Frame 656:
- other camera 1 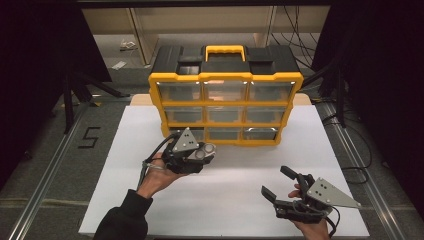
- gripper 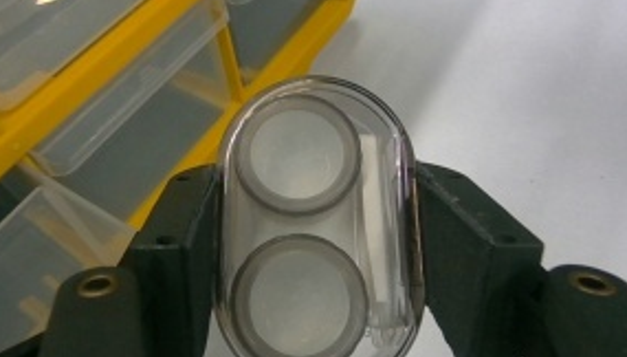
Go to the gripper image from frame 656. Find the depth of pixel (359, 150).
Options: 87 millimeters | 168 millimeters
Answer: 87 millimeters
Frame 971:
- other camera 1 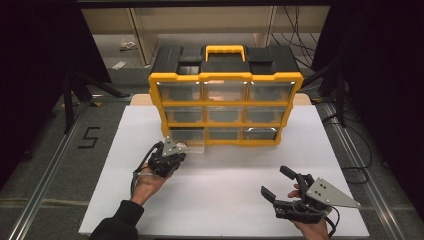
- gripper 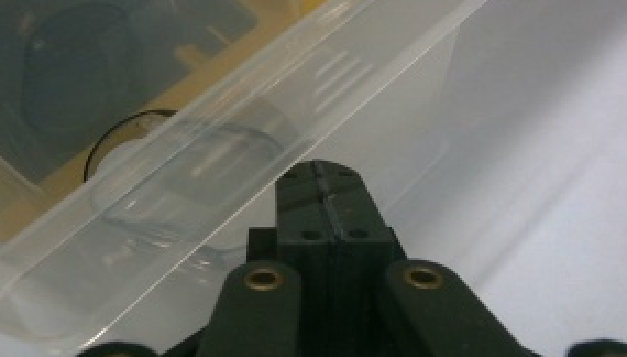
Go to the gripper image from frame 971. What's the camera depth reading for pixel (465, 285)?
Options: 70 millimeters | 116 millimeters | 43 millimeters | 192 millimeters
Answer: 70 millimeters
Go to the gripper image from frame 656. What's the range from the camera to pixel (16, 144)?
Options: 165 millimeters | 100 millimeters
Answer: 165 millimeters
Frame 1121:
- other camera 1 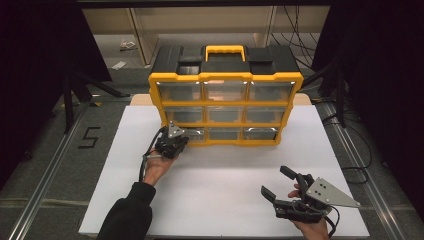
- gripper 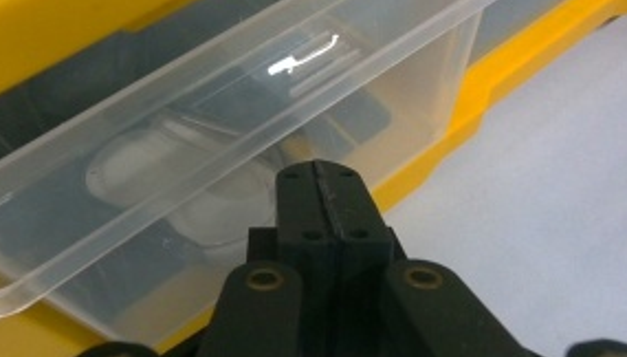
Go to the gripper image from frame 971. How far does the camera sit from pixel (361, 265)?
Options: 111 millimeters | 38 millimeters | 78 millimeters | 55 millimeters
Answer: 78 millimeters
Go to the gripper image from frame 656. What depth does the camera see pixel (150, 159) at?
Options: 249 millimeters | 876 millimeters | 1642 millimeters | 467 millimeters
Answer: 249 millimeters
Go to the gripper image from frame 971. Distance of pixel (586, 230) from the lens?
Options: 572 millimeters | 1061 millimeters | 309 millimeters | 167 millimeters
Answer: 167 millimeters
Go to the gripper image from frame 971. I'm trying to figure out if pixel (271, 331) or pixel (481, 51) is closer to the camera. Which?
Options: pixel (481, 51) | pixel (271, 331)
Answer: pixel (271, 331)
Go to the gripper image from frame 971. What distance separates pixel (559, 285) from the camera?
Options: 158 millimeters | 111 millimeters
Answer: 158 millimeters
